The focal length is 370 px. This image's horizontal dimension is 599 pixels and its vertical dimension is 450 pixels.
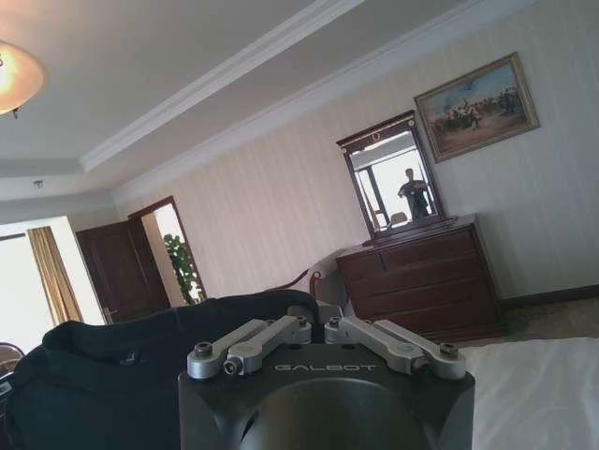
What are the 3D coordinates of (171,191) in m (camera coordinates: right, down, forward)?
(-1.532, -0.446, 4.537)

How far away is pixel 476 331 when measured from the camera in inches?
108.32

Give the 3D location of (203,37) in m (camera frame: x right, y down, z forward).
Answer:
(-0.572, -1.181, 2.266)

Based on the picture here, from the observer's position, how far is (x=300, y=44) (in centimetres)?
254.4

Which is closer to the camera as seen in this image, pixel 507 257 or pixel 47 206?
pixel 507 257

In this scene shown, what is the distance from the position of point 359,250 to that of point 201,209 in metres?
2.135

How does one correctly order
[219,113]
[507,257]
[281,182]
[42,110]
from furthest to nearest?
[281,182]
[219,113]
[507,257]
[42,110]

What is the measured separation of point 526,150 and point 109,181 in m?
4.343

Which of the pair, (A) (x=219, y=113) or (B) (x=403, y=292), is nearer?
(B) (x=403, y=292)

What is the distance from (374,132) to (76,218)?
3.752 meters

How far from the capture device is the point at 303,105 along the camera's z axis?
11.624 ft

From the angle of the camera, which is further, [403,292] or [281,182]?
[281,182]

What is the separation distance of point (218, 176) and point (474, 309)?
289.6 cm

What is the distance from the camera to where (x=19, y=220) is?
4.025m

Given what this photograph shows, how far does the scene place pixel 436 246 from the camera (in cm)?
277.8

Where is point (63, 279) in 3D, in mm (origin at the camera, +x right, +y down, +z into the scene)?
(-3026, 679, 4734)

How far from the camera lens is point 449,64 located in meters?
2.919

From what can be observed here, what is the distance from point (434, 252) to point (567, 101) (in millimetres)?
1435

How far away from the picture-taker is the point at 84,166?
146.73 inches

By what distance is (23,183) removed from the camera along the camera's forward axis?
3.529 metres

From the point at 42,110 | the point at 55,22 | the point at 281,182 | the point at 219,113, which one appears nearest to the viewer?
the point at 55,22

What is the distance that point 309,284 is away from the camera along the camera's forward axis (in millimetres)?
3037

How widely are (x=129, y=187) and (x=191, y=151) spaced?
3.992ft
